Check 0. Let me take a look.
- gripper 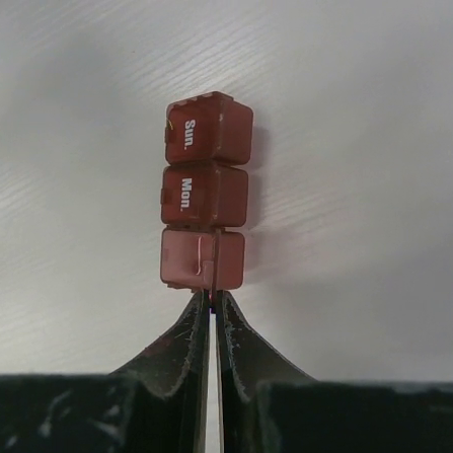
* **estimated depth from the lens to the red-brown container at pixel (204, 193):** 165 millimetres.
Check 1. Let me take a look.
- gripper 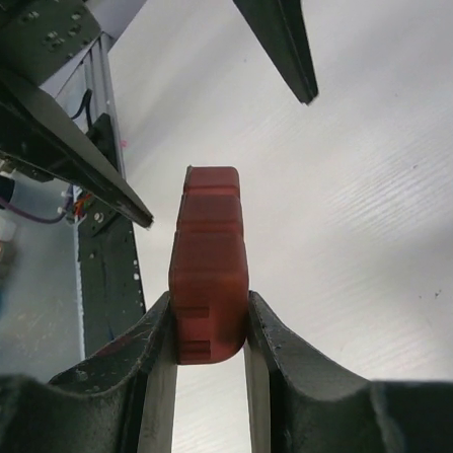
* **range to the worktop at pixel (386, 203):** 277 millimetres.
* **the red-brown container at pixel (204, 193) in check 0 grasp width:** 38 millimetres.
